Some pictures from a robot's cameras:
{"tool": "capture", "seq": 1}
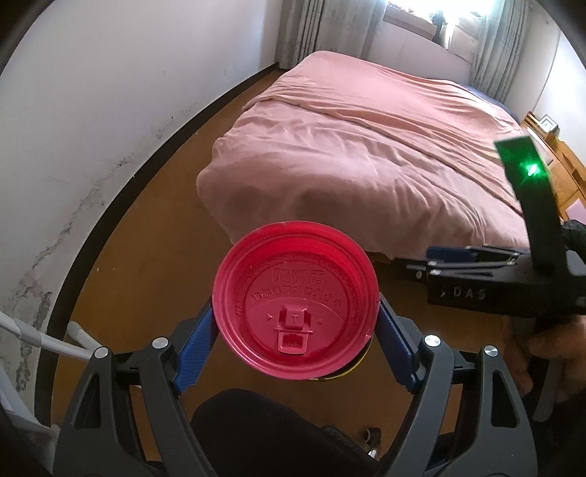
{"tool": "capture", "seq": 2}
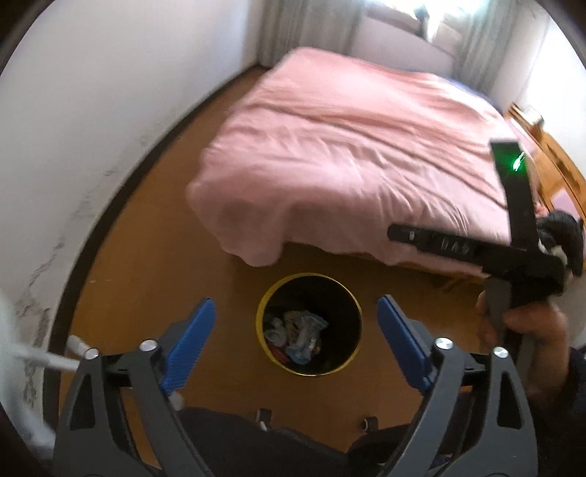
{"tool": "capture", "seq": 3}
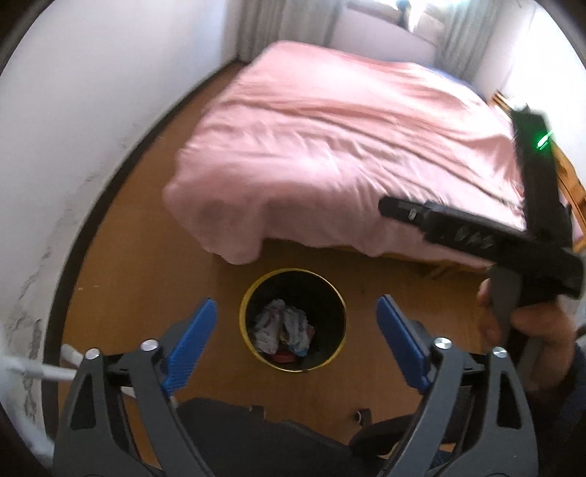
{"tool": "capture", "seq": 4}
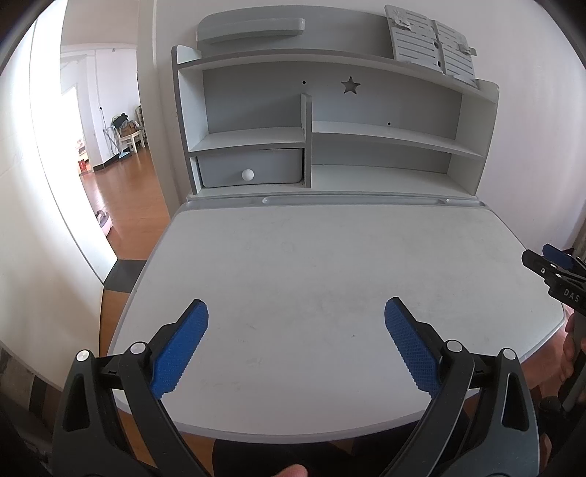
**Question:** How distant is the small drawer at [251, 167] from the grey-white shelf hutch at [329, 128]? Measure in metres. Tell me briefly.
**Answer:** ~0.188 m

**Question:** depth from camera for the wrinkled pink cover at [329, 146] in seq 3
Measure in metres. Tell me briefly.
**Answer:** It's 0.562 m away.

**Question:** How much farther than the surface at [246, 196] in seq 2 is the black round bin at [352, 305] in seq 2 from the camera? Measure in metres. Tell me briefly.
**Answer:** My estimate is 0.105 m.

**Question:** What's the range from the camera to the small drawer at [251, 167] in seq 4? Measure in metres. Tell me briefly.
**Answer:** About 0.462 m.

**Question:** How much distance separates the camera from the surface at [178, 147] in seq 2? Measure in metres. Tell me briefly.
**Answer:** Somewhere near 1.111 m.

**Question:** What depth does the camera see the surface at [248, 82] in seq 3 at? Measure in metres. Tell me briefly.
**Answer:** Somewhere near 0.704 m.

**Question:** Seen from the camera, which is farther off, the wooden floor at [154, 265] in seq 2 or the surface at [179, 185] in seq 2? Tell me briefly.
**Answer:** It's the surface at [179, 185] in seq 2.

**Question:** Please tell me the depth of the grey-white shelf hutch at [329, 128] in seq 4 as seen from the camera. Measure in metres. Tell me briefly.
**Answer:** About 0.434 m from the camera.

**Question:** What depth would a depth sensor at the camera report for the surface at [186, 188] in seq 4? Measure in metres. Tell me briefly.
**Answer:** Maybe 0.634 m.

